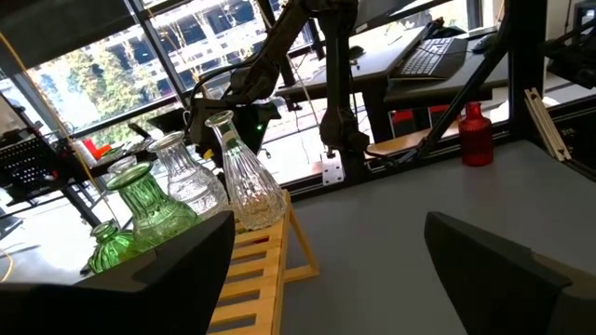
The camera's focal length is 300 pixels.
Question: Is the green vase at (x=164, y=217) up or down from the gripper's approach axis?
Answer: down

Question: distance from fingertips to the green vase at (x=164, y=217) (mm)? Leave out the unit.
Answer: 257

